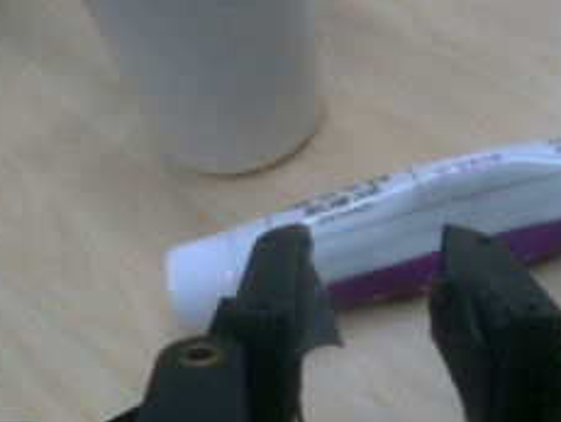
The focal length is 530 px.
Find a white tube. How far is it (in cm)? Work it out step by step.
Pixel: (545, 193)
Edge pixels: (490, 152), (516, 251)
Apparent span = √((516 - 490)² + (251 - 152)²) = 102 px
True span ≈ 3.0 cm
Depth = focal length × true span / apparent span = 530 × 3.0 / 102 = 15.6 cm
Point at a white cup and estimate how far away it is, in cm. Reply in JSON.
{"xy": [201, 3], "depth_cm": 14.0}
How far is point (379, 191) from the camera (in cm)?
15.2
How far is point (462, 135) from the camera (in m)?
0.203
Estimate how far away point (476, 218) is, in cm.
15.3
